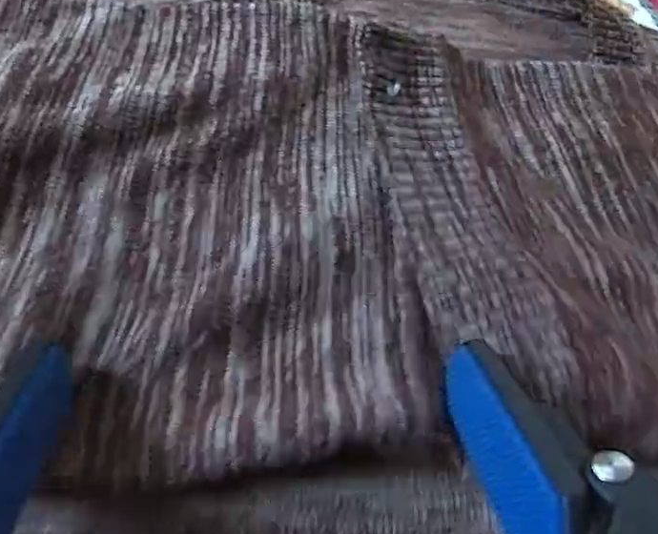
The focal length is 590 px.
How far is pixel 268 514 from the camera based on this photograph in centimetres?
10.5

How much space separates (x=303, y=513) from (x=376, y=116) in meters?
0.105

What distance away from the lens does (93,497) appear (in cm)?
10.0

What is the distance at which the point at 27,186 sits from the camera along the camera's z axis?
12.9cm

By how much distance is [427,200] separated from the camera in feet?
0.474

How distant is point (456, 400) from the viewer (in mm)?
113

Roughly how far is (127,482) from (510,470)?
6.9 cm

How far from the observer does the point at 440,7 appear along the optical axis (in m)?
0.215

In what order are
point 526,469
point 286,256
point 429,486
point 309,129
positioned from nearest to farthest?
1. point 526,469
2. point 429,486
3. point 286,256
4. point 309,129

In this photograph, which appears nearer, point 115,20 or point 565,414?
point 565,414

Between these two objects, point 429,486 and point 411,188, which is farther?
point 411,188

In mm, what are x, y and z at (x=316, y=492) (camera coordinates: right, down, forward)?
(-2, 44, 109)

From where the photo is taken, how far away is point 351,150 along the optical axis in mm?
153

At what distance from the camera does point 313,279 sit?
13.1 centimetres

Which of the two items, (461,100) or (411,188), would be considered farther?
(461,100)

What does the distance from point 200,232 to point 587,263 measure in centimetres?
9.9

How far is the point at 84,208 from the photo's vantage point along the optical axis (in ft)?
0.429

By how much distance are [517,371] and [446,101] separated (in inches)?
3.31

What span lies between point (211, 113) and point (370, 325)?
0.072 m

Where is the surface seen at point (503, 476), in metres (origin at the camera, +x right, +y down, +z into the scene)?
(0.029, 0.035, 0.090)

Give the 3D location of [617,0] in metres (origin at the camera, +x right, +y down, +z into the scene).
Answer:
(0.163, -0.138, 0.267)

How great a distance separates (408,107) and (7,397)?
12.8 centimetres

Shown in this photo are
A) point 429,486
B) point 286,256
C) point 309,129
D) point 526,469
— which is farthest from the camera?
point 309,129
